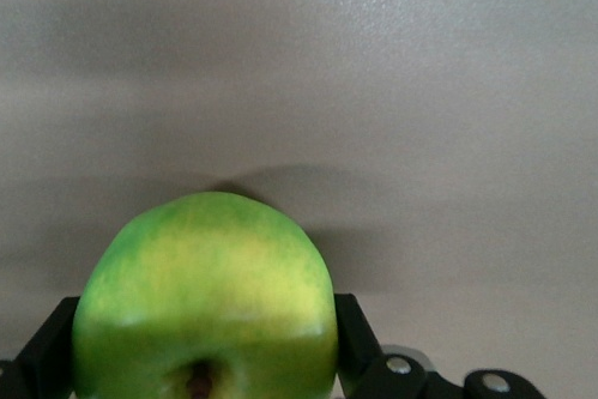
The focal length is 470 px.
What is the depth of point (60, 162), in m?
0.173
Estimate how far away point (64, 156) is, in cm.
17.2
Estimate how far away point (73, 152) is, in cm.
17.1
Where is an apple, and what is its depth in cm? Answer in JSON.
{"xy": [204, 324], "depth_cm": 11.6}
